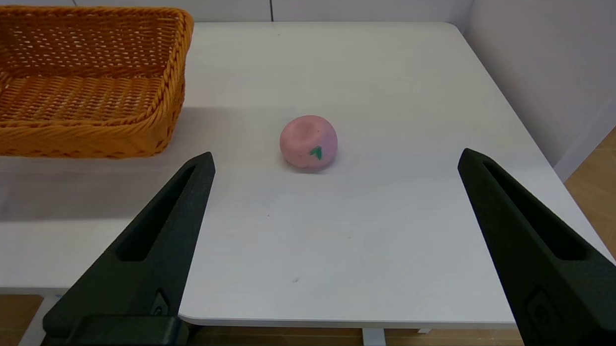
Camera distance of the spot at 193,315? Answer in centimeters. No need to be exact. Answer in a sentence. The range from the camera to the spot at 193,315 is 27 centimeters.
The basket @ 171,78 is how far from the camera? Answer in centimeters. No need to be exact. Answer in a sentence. The camera depth at the basket @ 171,78 is 33 centimeters.
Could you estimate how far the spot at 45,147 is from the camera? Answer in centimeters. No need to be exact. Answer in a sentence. In this image, the depth of the spot at 45,147 is roughly 29 centimeters.
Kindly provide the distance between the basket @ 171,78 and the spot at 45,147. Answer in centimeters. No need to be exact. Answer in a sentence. The estimated distance from the spot at 45,147 to the basket @ 171,78 is 15 centimeters.
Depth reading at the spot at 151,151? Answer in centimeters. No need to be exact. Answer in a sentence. Seen from the camera, the spot at 151,151 lies at a depth of 33 centimeters.
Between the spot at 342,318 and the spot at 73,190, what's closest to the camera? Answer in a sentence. Depth-wise, of the spot at 342,318 and the spot at 73,190, the nearer is the spot at 342,318.
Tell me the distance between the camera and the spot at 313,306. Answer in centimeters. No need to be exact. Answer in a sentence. The camera sees the spot at 313,306 at a depth of 28 centimeters.
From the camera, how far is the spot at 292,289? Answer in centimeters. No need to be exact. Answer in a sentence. Relative to the camera, the spot at 292,289 sits at a depth of 29 centimeters.
